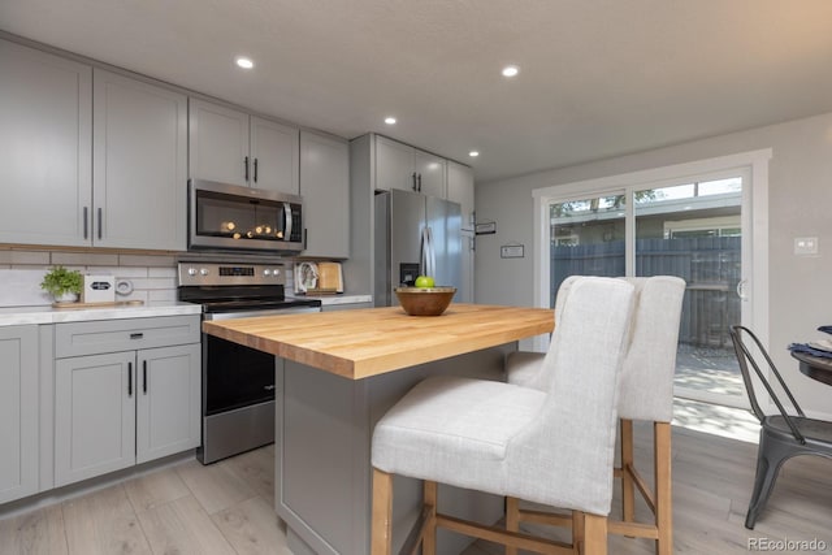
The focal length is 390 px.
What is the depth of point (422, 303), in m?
1.470
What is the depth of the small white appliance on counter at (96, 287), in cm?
226.4
